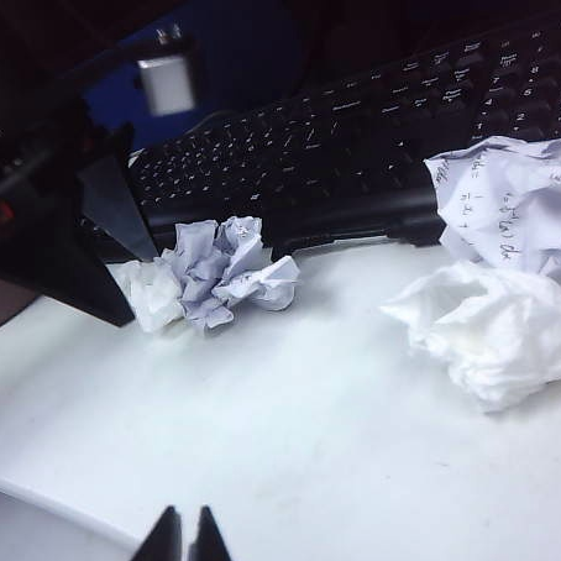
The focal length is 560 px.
<question>what's the forward distance to the white ball at pixel [152, 293] from the fingertips along the tool axis
[cm] Leave out the unit.</question>
<answer>20.1</answer>
<question>Left or right of the gripper: the white ball at pixel [152, 293]?</question>
<answer>left</answer>
